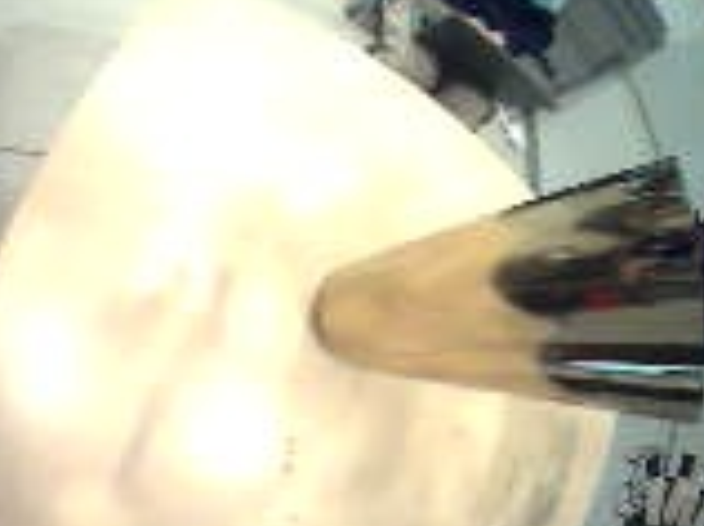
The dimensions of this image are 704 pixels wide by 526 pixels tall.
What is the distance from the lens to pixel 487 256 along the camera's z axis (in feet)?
0.526

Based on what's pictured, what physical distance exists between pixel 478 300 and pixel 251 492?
0.805 ft

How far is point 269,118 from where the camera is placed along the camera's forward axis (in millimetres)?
327

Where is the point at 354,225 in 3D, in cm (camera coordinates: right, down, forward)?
(0.3, -3.8, 35.3)

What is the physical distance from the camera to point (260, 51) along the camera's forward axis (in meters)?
0.343

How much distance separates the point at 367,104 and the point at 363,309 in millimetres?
277

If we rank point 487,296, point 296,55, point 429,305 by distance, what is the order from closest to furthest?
point 487,296
point 429,305
point 296,55

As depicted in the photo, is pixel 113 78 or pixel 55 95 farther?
pixel 55 95

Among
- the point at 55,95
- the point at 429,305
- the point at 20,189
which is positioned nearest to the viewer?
the point at 429,305

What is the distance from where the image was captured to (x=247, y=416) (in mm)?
255

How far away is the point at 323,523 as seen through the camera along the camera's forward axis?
0.276 m

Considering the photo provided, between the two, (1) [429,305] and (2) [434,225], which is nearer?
(1) [429,305]

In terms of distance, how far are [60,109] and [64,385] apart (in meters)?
1.194

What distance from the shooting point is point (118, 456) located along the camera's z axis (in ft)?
0.616

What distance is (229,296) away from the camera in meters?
0.268

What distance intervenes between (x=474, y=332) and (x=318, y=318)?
152 millimetres

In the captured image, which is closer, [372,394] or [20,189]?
[372,394]

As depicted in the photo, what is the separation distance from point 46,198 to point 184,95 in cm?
16.2

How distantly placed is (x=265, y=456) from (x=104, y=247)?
0.232 m

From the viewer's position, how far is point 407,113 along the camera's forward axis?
44.0cm

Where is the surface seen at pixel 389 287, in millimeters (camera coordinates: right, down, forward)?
(23, 15, 215)

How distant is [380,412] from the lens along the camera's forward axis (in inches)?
13.06

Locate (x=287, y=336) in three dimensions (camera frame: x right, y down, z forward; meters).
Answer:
(-0.055, 0.064, 0.290)
